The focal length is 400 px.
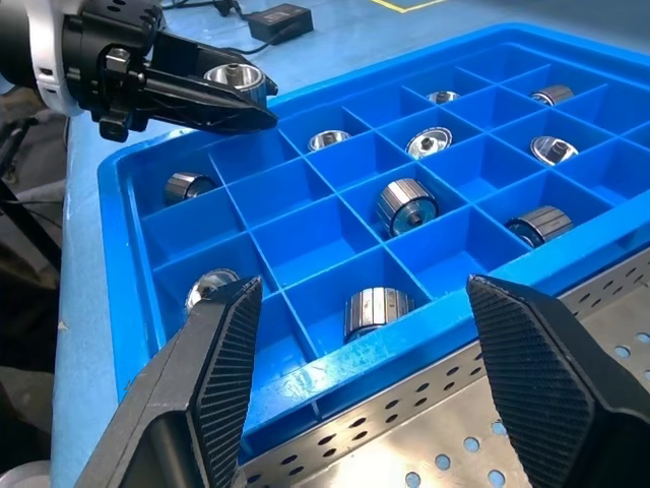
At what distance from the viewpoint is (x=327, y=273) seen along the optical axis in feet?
0.61

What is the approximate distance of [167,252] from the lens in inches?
9.43

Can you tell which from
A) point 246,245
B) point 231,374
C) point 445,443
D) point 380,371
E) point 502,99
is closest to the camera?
point 231,374

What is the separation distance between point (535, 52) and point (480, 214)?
0.588 feet

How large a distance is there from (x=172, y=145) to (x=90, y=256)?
0.363 feet

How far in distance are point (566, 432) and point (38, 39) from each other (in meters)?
0.23

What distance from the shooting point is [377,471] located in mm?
168

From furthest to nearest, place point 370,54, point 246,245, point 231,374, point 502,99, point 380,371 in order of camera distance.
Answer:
point 370,54
point 502,99
point 246,245
point 380,371
point 231,374

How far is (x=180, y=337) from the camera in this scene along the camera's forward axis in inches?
2.84

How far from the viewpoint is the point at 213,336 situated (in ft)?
0.24

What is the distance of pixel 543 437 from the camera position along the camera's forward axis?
7.1 cm

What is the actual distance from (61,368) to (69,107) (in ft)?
0.48

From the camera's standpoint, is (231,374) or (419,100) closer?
(231,374)

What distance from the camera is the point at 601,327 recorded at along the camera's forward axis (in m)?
0.20

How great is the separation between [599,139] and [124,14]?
0.27m

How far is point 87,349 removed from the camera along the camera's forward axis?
0.23 metres

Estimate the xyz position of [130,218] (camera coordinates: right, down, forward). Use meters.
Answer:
(-0.103, -0.012, 0.216)

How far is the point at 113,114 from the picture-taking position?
20.2 cm

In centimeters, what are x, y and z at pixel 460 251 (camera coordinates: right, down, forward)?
(7.9, 0.6, 22.7)

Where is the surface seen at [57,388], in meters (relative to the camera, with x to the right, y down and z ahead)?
(-0.146, 0.082, 0.219)

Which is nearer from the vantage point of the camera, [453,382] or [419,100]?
[453,382]

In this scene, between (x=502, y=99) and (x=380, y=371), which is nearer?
(x=380, y=371)

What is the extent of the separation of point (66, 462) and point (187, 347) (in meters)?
0.18
